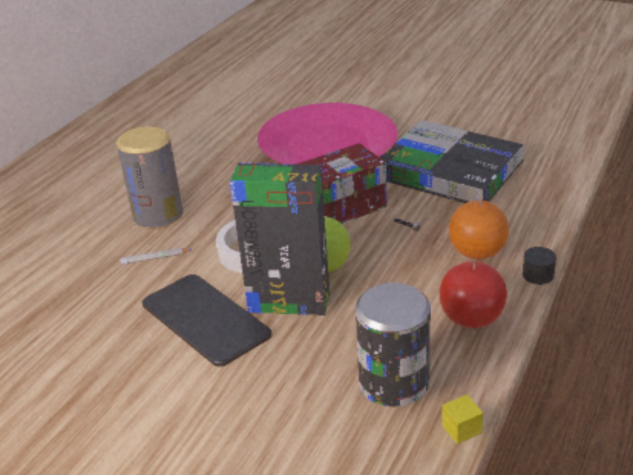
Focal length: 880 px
sensor-to-cylinder at column 538, row 265 distance (cm): 103.2
the spot at pixel column 485, row 275 distance to camera (cm): 95.9
sensor-to-box at column 281, row 238 distance (cm): 97.4
real distance the can at column 393, row 343 to the cylinder at column 538, row 265 (cm): 27.4
nearer to lens (the can at column 393, row 343 / the spot at pixel column 200, row 337): can at column 393, row 343
depth at the spot at pixel column 154, row 69 (cm): 162.5
